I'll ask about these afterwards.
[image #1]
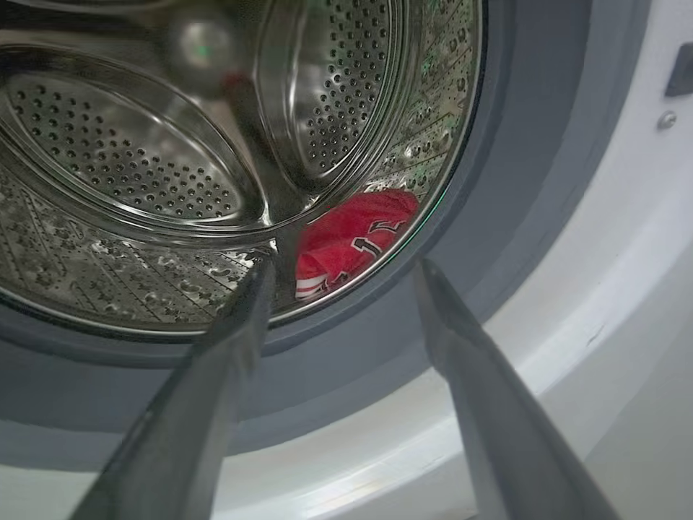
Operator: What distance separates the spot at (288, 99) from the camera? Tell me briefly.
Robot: 0.475 meters or so.
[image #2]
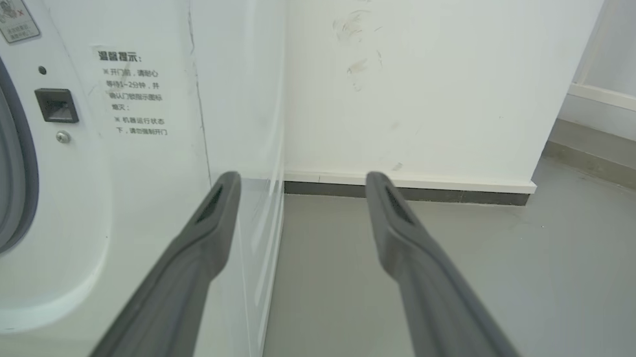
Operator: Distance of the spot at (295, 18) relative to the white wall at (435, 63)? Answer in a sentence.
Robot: It's about 0.339 meters.
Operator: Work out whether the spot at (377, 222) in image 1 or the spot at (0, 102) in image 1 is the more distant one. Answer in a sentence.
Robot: The spot at (0, 102) in image 1 sits farther back.
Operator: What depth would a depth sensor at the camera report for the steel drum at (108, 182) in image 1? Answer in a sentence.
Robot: It's about 0.463 meters away.
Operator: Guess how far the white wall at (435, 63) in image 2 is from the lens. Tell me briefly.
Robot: Roughly 0.747 meters from the viewpoint.
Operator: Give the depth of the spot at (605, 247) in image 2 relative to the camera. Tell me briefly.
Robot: Close to 0.822 meters.
